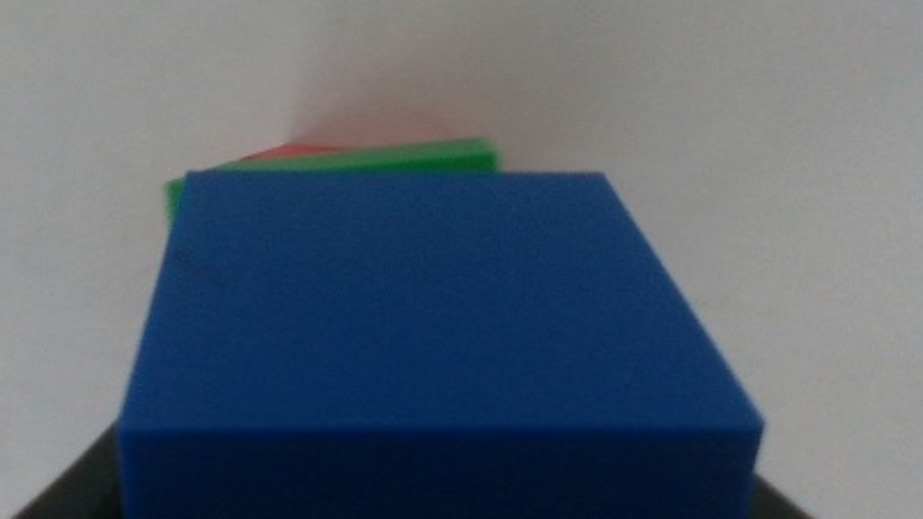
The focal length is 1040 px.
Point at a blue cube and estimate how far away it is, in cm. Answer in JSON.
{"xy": [441, 423], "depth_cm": 8.3}
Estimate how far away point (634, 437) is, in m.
0.086
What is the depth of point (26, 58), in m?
0.253
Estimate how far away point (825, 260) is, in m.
0.248
